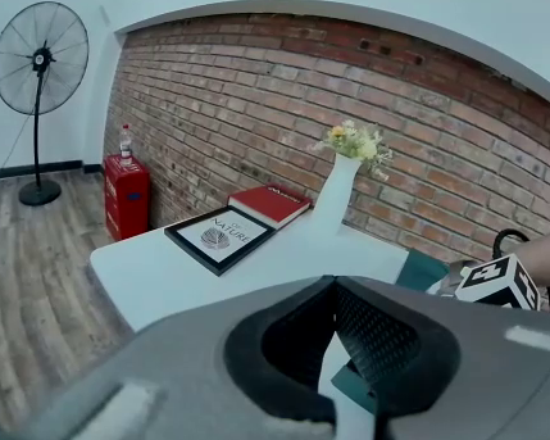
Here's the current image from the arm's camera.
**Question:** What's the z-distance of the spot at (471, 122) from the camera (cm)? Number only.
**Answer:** 34.5

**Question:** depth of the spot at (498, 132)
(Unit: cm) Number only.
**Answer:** 30.3

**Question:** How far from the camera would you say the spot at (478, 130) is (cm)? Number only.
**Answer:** 33.8

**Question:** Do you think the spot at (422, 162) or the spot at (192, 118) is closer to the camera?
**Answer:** spot at (422, 162)

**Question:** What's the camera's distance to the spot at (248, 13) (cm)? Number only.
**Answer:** 60.9

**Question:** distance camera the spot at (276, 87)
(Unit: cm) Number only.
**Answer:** 64.9

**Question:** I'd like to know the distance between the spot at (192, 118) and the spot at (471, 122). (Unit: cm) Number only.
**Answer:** 120.4

